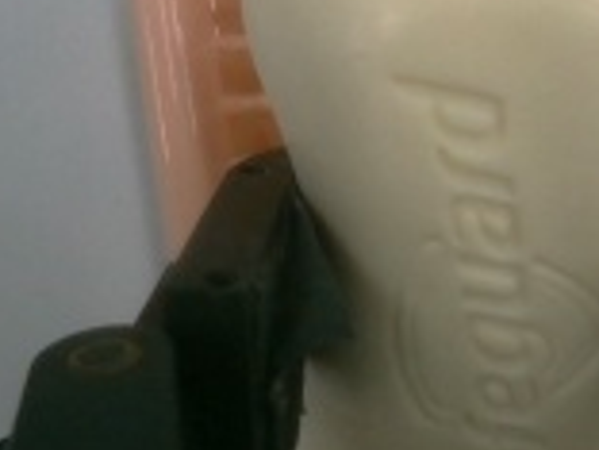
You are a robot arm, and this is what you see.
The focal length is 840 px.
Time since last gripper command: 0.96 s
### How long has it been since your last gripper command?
0.96 s

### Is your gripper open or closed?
I can't tell for sure, because only one dark finger is clearly in view.

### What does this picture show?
A dark gripper finger is beside a large cream-coloured bar with raised lettering, with a pinkish-orange slatted object behind it and a plain grey surface to the left.

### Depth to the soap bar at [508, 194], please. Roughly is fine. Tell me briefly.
The depth of the soap bar at [508, 194] is 8 centimeters.

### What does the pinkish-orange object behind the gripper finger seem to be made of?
Shiny plastic, it seems

